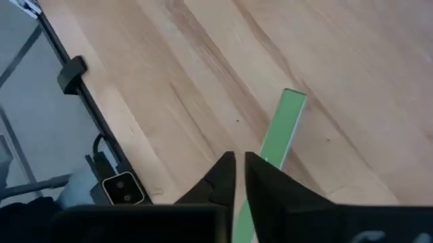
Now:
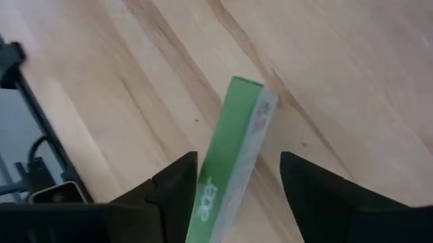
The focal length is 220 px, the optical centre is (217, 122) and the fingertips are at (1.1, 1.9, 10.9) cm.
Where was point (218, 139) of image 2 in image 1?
[269, 139]
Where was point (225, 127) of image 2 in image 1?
[276, 130]
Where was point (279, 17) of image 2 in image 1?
[306, 35]
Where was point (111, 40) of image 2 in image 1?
[163, 55]
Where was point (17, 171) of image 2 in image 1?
[87, 161]
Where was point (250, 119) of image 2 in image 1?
[296, 122]
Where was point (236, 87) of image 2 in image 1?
[287, 97]
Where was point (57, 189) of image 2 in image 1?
[119, 177]
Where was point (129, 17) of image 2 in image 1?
[179, 36]
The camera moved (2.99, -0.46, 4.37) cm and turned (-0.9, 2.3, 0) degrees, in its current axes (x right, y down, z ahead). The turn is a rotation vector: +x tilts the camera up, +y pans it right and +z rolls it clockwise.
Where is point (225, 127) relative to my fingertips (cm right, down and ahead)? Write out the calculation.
Same point in image 1: (276, 130)
Lens distortion: small
Without the rotation = (276, 130) rotated by (0.9, -2.3, 0) degrees = (267, 126)
Disparity in x = 267 - 225 = 42 px
Pixels from centre = 267 - 217 = 50 px
Depth = (focal length · move right - pixels from centre · move ahead) / disparity = (220 · 2.99 - 50 · 4.37) / 42 = (657.8 - 218.5) / 42 = 439.3 / 42 = 10.5 cm
Right of the camera = (x - centre x) · depth / focal length = (225 - 217) · 10.5 / 220 = 0.4 cm
Down from the camera = (y - centre y) · depth / focal length = (127 - 122) · 10.5 / 220 = 0.2 cm
Offset = (right, down, depth) - fingertips = (0.4, 0.2, 10.5) - (1.1, 1.9, 10.9) = (-0.7, -1.7, -0.4) cm
Would the fingertips close on that exact spot? maybe
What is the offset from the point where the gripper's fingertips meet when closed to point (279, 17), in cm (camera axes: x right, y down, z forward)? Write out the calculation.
Same point in image 1: (306, 35)
Lens distortion: small, but the shift is too small to rely on once the turn is undone
Estimated depth ≈ 16.7 cm
Right of the camera ≈ 4.8 cm
Down from the camera ≈ -8.1 cm
Offset = (right, down, depth) - fingertips = (4.8, -8.1, 16.7) - (1.1, 1.9, 10.9) = (3.7, -10.0, 5.8) cm
Would the fingertips close on that exact spot? no
